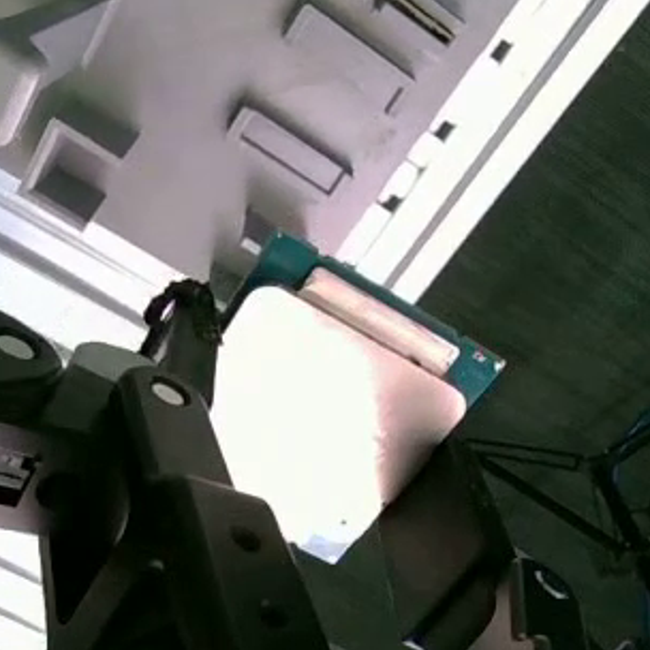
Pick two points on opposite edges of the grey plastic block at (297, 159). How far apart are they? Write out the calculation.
Actual size ≈ 5.5 cm
Endpoints: (235, 120), (339, 187)
Size in the image = √((339 − 235)² + (187 − 120)²) = 124 px
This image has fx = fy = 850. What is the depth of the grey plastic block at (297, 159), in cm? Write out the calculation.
Depth = focal length × actual size / size in the image = 850 × 5.5 / 124 = 37.7 cm
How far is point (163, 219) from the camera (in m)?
0.41
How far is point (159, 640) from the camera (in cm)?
8.3
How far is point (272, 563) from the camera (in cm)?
8.7
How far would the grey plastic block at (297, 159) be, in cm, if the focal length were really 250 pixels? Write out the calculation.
Depth = focal length × actual size / size in the image = 250 × 5.5 / 124 = 11.1 cm
